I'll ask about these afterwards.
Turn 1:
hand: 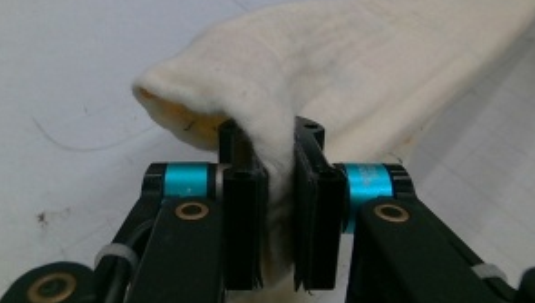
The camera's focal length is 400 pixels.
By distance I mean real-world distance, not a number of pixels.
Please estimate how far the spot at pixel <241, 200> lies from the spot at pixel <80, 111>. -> 14 cm.
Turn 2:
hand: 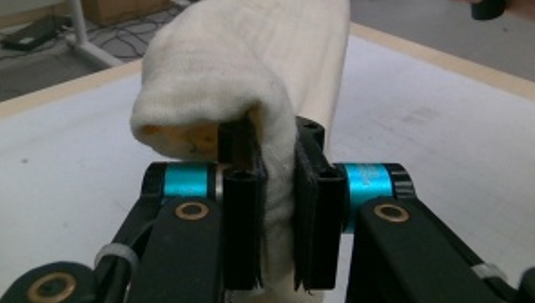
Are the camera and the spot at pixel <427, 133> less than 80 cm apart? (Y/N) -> Y.
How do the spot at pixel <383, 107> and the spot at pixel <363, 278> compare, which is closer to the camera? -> The spot at pixel <363, 278>.
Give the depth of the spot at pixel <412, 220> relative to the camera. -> 7 cm.
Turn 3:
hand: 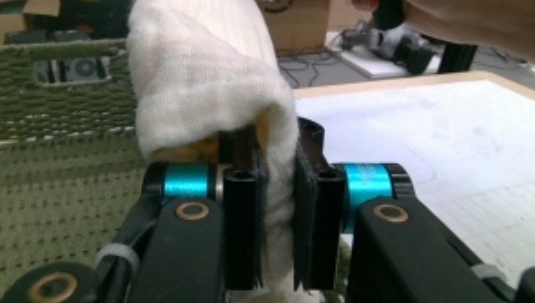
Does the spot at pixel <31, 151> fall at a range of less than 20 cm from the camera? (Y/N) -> N.
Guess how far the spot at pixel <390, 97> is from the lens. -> 66 cm.
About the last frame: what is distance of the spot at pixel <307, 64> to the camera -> 265 cm.
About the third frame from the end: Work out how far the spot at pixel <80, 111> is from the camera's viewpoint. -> 19 cm.
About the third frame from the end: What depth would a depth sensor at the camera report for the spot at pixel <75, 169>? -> 17 cm.
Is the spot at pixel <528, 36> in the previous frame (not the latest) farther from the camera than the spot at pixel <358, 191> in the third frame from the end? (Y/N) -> Y.
